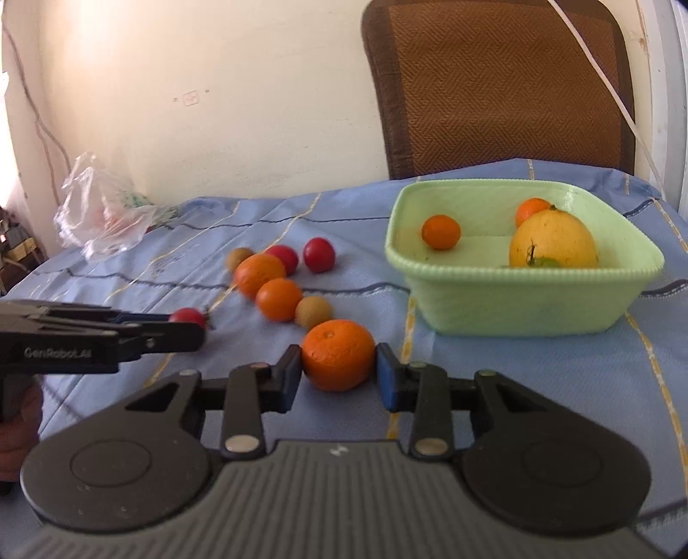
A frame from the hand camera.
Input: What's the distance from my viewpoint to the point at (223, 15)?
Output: 36.2cm
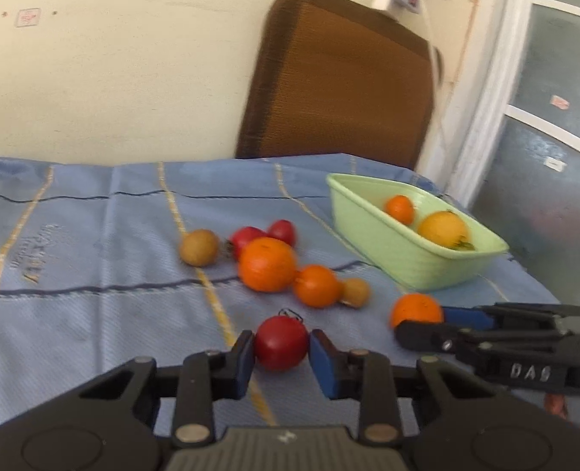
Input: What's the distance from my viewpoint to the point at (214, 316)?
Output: 18.5cm
